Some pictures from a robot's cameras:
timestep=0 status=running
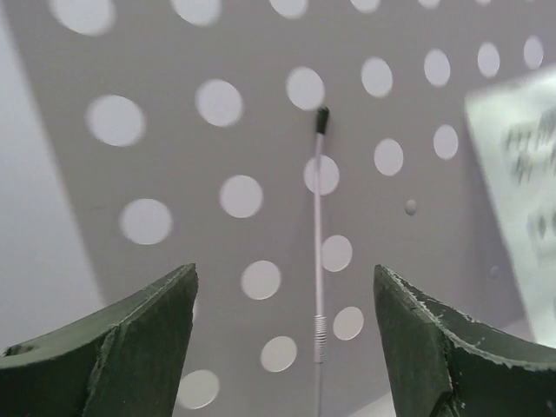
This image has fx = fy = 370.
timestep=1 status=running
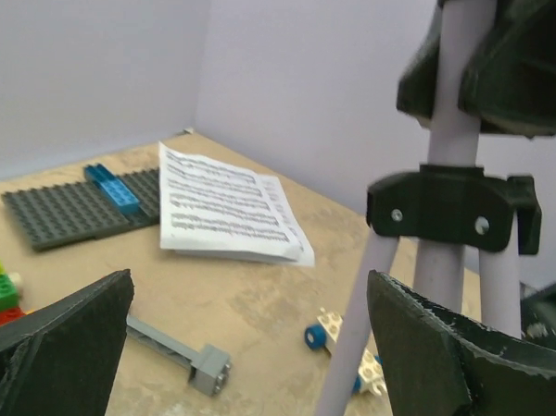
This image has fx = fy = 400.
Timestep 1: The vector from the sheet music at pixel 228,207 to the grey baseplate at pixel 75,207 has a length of 23 cm.
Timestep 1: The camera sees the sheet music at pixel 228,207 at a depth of 65 cm.
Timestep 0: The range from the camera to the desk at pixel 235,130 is 17 cm.
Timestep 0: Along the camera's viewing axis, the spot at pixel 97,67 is 15 cm out.
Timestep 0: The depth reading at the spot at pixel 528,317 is 26 cm.
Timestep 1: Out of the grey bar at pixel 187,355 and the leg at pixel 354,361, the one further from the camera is the grey bar.
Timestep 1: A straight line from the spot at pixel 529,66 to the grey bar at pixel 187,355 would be 37 cm long.
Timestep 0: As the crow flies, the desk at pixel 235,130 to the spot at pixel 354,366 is 15 cm.
